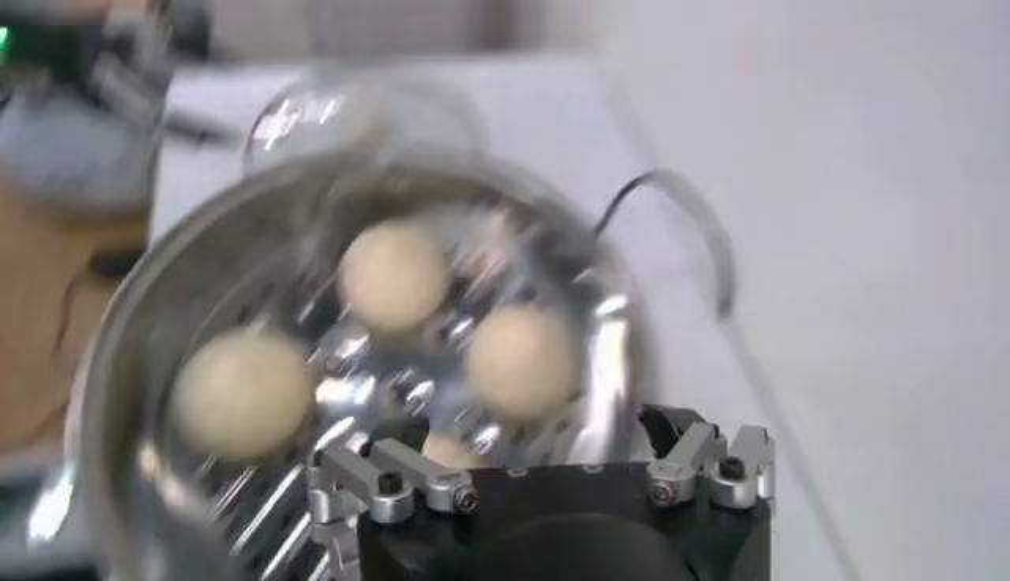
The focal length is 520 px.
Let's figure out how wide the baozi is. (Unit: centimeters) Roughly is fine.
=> 8
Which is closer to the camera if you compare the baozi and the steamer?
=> steamer
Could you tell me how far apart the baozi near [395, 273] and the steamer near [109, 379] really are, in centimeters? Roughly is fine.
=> 16
